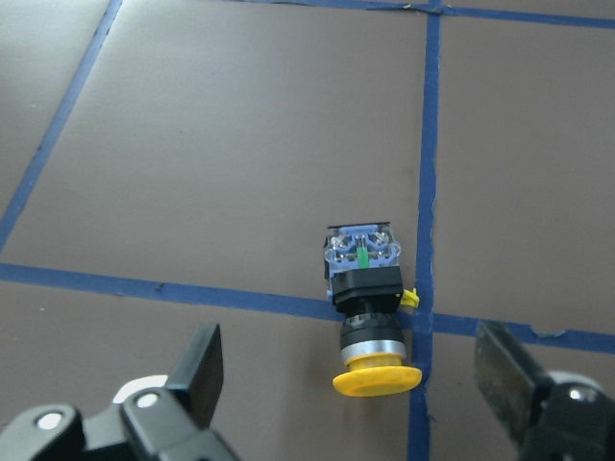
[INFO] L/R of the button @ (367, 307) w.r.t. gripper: right
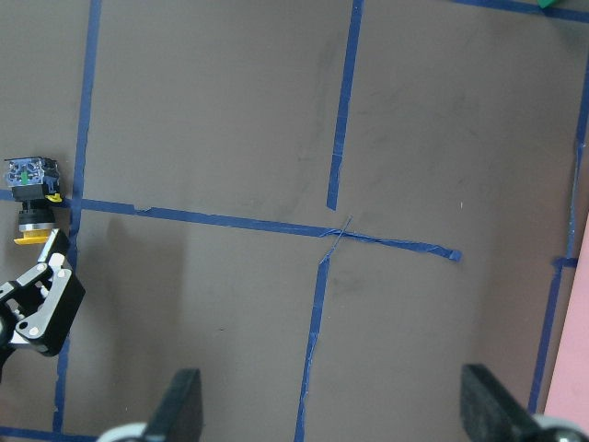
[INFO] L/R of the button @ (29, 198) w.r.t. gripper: left
